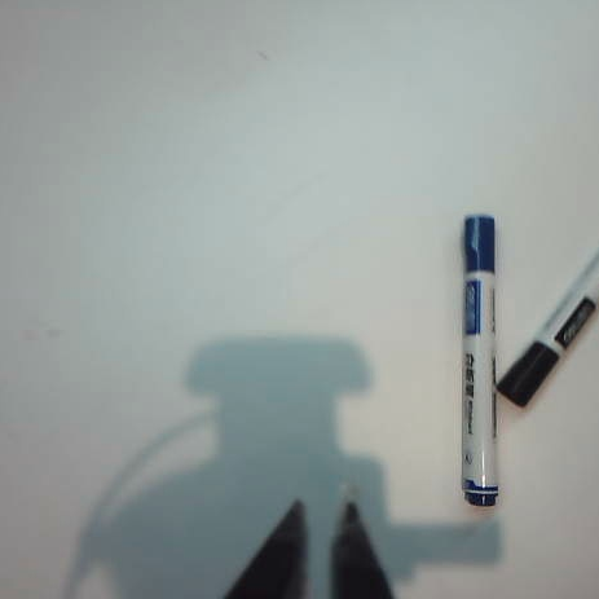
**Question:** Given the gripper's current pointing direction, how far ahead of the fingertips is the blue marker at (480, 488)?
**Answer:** 13.0 centimeters

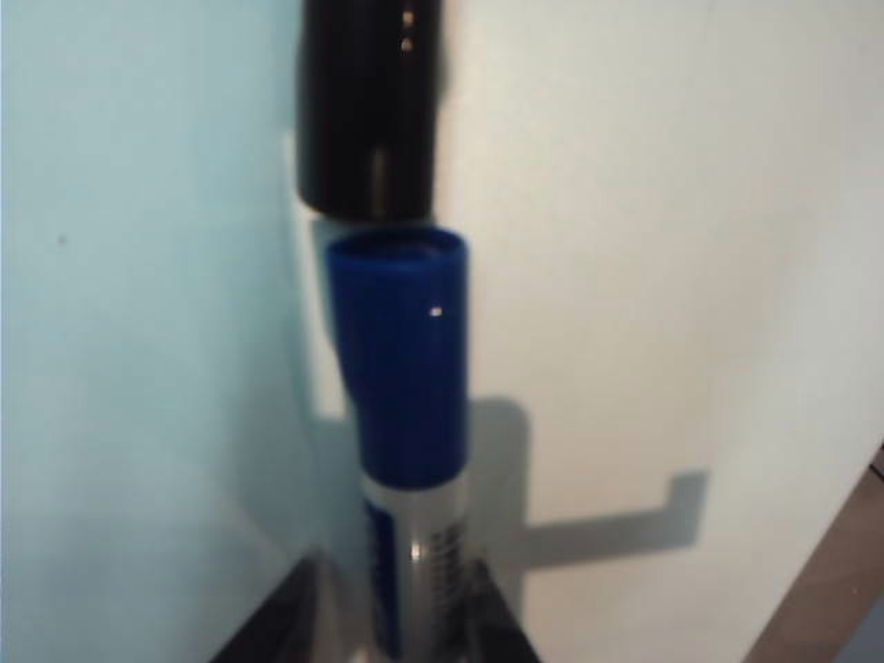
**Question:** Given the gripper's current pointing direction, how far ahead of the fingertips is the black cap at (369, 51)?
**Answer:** 0.9 centimeters

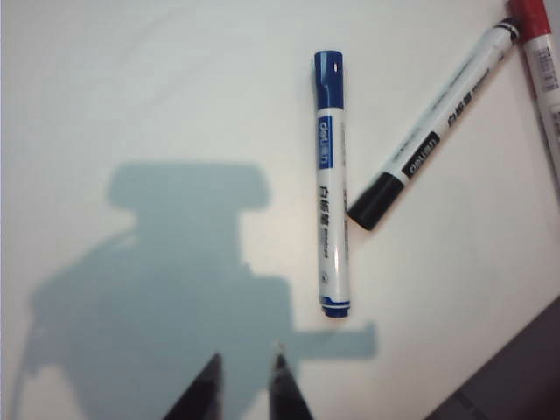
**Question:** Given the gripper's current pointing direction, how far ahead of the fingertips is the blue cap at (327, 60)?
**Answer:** 16.5 centimeters

